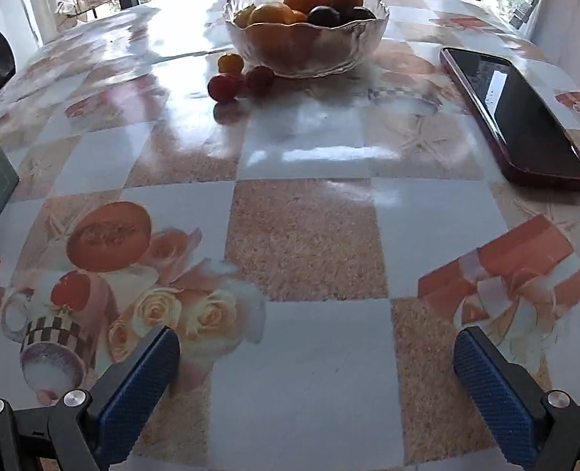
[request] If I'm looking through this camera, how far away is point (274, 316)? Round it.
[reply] 12 cm.
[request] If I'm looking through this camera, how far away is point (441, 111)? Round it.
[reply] 19 cm.
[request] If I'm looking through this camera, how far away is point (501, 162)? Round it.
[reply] 15 cm.
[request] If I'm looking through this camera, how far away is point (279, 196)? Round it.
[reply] 15 cm.
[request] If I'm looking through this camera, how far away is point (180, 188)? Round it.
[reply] 16 cm.
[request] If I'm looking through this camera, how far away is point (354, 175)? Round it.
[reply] 16 cm.
